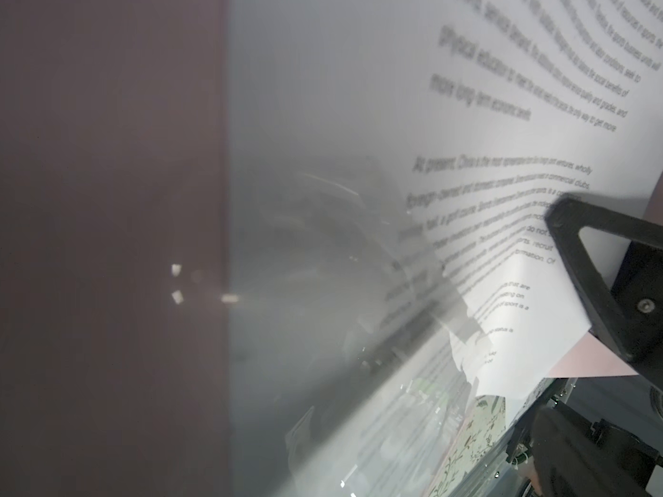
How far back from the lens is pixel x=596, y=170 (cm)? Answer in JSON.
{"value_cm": 13.4}
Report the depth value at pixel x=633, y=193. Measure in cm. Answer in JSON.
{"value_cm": 15.0}
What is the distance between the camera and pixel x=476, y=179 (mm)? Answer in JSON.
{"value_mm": 92}
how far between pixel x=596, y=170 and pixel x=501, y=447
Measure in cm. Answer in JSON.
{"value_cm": 39.2}
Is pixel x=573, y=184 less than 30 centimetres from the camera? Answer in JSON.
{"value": true}
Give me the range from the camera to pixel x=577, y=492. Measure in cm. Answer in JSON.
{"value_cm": 6.8}
